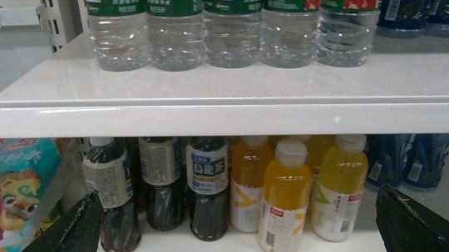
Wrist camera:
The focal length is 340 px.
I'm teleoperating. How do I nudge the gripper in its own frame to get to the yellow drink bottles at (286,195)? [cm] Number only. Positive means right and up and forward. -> (10.1, -23.3, 27.0)
